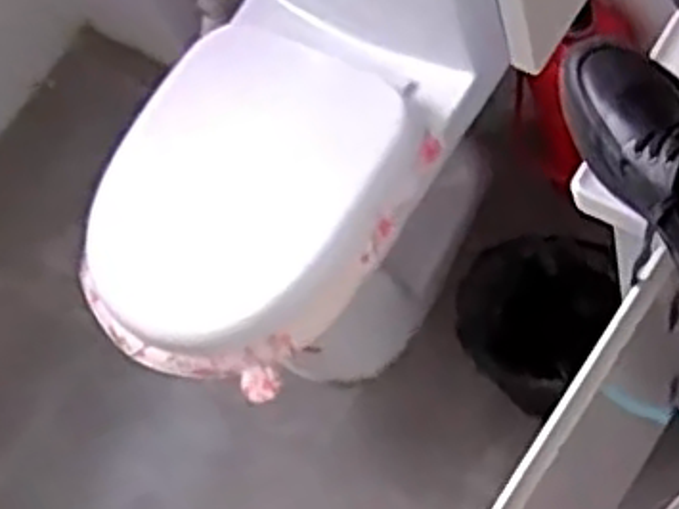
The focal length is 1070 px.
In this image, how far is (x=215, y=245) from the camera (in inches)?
53.87

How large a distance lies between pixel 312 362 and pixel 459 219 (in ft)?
1.022

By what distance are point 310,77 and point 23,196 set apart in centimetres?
82.7

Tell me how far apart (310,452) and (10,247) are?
2.524ft

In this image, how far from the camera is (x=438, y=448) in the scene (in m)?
1.583

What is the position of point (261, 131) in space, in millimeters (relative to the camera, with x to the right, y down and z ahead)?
(-86, -150, 1452)

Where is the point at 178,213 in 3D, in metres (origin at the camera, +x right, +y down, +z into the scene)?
(-0.179, -0.044, 1.406)

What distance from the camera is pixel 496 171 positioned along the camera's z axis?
166.0 centimetres

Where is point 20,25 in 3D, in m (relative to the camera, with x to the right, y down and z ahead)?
(-0.509, -0.375, 2.090)

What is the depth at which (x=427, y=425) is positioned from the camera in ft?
5.298

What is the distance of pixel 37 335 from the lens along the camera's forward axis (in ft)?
6.740

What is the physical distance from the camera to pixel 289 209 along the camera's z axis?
4.485 feet

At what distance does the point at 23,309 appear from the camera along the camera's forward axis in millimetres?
2068

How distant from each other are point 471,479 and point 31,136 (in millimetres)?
1057

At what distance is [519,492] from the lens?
33.22 inches

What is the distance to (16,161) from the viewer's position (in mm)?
2122
